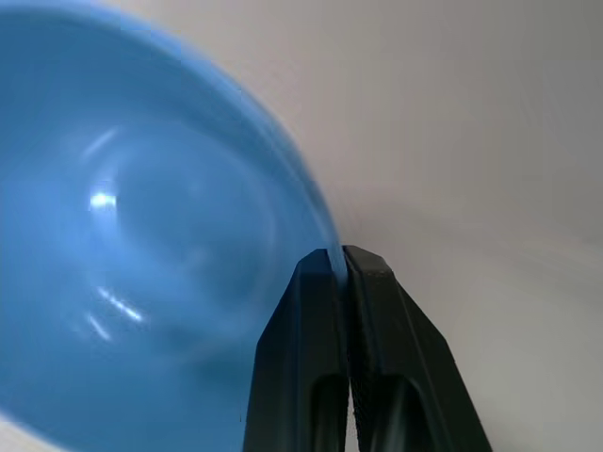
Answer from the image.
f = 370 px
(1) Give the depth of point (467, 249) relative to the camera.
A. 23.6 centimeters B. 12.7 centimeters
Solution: B
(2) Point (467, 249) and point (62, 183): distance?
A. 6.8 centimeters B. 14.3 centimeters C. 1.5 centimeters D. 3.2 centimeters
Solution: B
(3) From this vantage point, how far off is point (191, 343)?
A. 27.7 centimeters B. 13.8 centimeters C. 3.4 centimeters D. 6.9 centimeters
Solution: B
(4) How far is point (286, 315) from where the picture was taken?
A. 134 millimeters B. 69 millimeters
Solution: B
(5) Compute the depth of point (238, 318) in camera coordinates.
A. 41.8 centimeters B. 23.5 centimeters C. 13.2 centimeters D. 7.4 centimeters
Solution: C
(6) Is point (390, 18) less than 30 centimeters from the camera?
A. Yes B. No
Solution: A
